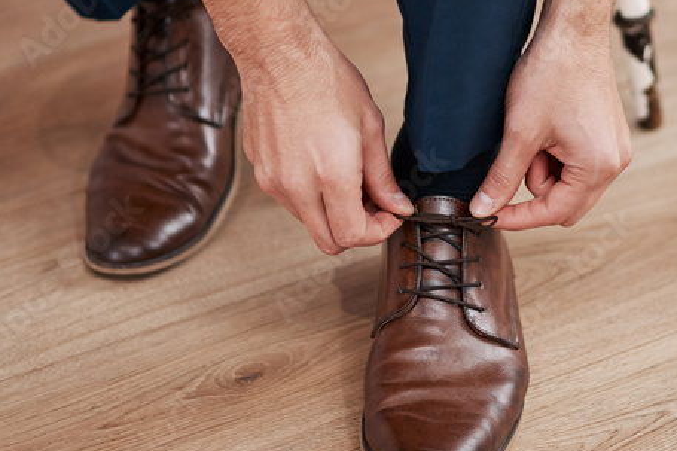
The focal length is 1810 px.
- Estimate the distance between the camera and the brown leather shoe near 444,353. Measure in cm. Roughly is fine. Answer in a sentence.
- From the lens, the brown leather shoe near 444,353 is about 116 cm away.
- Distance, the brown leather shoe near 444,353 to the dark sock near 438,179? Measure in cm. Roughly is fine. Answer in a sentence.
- As the crow flies, the brown leather shoe near 444,353 to the dark sock near 438,179 is 11 cm.
